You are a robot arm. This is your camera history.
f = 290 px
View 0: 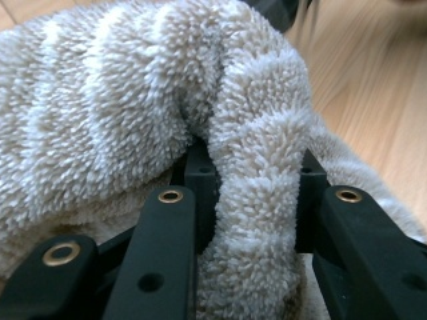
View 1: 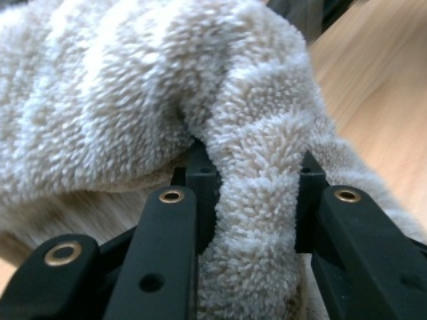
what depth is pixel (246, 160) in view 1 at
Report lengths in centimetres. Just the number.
7.9
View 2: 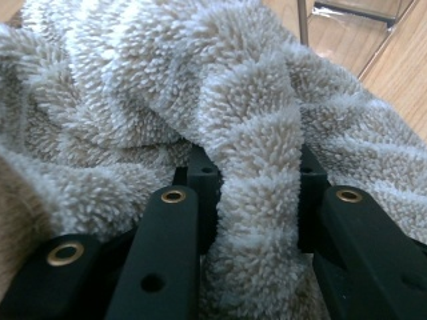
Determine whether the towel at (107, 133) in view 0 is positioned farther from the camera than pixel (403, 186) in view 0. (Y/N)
N.
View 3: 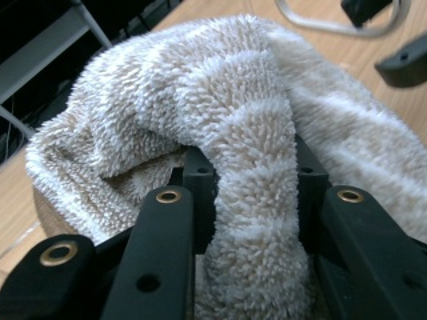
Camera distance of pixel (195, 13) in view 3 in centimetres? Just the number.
47.7
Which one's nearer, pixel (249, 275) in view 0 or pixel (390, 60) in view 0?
pixel (249, 275) in view 0
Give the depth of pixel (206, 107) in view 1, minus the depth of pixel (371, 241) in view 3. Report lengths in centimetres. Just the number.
2.9
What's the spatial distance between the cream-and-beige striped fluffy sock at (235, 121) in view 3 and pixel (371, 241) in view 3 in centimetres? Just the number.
4.3
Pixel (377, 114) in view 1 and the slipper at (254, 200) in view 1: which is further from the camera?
pixel (377, 114) in view 1
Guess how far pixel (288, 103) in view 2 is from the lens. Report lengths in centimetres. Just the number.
8.2
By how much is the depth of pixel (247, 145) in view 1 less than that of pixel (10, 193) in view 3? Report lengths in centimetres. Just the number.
28.3
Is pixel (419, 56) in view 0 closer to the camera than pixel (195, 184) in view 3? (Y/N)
N.
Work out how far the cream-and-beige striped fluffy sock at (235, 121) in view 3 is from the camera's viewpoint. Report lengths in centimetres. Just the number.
7.9
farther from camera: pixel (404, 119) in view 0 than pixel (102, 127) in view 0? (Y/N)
Y.
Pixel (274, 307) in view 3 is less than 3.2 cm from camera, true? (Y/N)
N.
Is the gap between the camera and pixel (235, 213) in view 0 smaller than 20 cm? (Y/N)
Y.
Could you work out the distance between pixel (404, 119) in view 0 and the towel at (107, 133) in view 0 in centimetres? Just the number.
18.2
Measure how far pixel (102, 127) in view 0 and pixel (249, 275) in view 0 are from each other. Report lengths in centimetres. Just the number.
5.8
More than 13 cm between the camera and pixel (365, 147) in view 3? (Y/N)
N.
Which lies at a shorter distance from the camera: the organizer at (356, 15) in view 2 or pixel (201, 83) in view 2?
pixel (201, 83) in view 2
